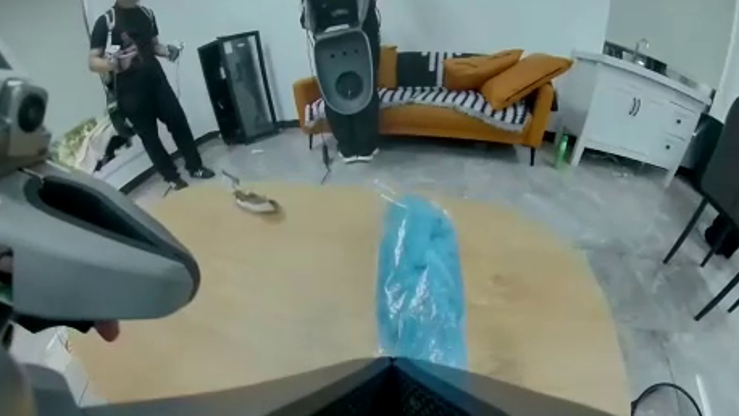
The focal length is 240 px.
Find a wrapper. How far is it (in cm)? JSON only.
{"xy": [420, 268], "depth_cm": 13.1}
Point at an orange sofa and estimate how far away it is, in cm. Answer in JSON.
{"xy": [441, 97], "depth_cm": 141.3}
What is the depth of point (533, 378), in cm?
20.4
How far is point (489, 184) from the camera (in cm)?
131.9
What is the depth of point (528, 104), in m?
1.250
